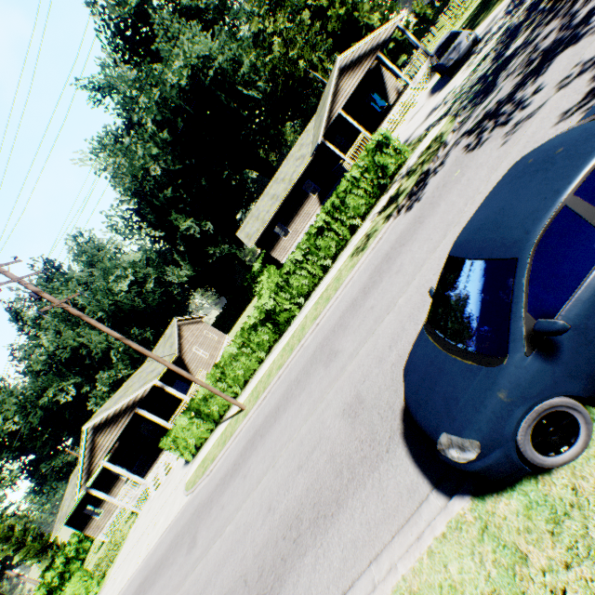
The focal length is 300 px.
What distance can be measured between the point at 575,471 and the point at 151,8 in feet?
191

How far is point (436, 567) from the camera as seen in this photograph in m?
3.30

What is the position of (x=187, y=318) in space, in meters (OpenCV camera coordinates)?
(-11.88, 2.26, 32.09)

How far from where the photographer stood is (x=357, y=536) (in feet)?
15.0

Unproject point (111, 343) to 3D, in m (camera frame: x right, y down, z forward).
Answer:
(-36.07, 8.90, 57.56)

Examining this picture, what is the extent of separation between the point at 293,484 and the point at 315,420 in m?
1.53

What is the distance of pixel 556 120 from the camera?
6344 millimetres

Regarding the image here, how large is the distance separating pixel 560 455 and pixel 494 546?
1.13m

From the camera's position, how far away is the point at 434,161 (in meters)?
11.3

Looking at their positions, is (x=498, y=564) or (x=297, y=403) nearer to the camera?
(x=498, y=564)

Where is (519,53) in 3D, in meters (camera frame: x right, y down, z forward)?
(7.74, -8.52, 10.38)

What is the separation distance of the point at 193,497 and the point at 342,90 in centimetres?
2802

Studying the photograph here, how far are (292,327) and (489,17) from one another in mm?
22386

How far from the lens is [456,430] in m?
3.03

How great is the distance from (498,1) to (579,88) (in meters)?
19.7

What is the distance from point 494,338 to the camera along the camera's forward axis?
2.96 m

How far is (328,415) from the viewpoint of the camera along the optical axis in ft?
24.1

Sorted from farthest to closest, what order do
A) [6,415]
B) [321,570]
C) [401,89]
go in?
[6,415], [401,89], [321,570]

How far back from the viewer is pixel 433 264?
284 inches

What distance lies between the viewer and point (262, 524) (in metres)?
7.03

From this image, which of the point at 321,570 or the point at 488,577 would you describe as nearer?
the point at 488,577

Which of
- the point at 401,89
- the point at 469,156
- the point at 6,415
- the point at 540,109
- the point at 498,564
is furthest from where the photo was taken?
the point at 6,415

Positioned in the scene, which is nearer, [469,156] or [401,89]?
[469,156]
